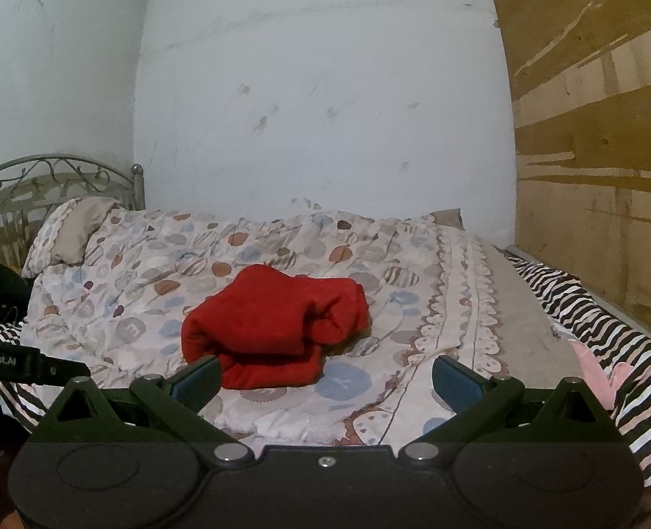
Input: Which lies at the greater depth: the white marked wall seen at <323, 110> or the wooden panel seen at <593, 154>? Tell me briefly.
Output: The white marked wall.
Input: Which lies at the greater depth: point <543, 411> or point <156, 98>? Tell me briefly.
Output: Point <156, 98>.
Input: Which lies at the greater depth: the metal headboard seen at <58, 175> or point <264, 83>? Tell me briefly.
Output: Point <264, 83>.
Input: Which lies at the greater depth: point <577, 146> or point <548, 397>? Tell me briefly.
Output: Point <577, 146>.
